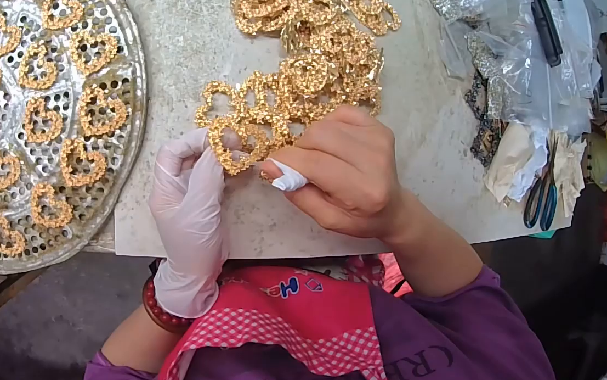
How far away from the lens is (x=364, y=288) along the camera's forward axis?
318 mm

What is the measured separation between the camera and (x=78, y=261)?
0.939 metres

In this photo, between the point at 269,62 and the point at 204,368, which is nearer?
the point at 204,368

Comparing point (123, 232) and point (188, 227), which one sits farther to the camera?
point (123, 232)

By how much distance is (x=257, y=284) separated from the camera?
13.86 inches

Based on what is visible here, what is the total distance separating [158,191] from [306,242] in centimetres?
16.4

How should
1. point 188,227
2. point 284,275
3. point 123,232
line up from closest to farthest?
1. point 188,227
2. point 123,232
3. point 284,275

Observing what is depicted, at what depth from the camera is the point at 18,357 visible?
87.0 cm

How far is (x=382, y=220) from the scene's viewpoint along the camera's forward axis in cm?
24.2

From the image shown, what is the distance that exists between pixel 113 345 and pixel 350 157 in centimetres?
33.8

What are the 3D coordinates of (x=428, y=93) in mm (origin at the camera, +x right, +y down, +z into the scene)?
(157, -111, 379)

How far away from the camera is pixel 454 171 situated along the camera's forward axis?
404mm

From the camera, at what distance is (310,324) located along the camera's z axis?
0.946ft

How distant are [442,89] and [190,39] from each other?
0.300 metres

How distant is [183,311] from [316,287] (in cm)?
12.8

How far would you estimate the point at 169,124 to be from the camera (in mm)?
291

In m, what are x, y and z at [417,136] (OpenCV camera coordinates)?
(0.136, -0.059, 0.380)

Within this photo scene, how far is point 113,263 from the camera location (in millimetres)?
997

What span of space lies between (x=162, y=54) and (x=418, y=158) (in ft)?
0.986

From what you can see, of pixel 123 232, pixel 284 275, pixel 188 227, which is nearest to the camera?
pixel 188 227

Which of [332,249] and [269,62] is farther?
[332,249]

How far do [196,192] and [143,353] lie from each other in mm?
210

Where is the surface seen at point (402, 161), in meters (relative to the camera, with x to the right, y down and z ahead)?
(0.116, -0.031, 0.377)
